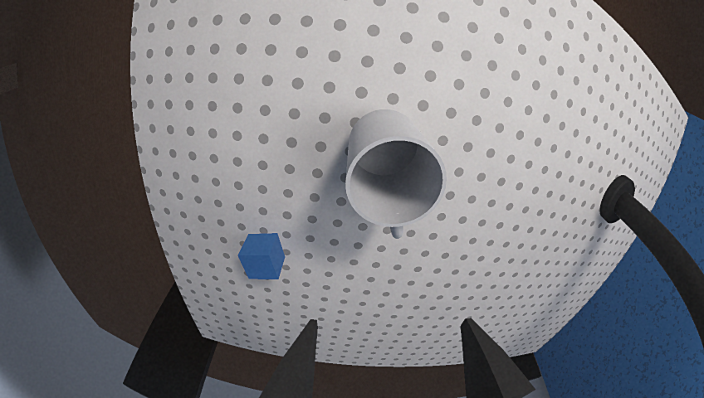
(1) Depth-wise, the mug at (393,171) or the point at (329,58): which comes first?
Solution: point at (329,58)
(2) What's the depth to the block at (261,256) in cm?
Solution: 29.2
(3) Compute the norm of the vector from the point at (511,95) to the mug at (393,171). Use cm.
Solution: 16.0
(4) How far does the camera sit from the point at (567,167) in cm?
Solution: 26.9
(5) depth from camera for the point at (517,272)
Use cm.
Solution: 37.1
